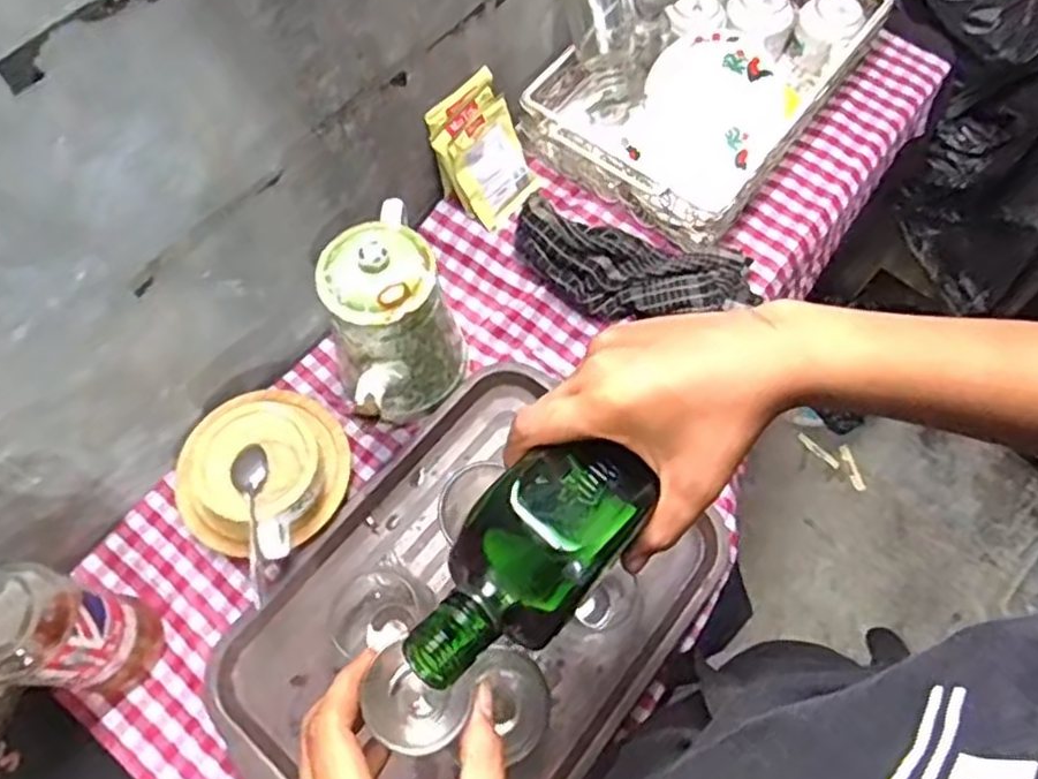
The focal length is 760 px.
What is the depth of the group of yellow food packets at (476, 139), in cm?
80.8
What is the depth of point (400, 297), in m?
0.635
